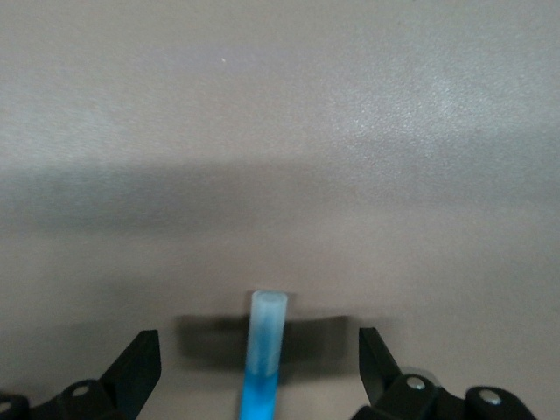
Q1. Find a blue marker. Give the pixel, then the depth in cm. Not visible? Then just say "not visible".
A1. [264, 358], 15.0cm

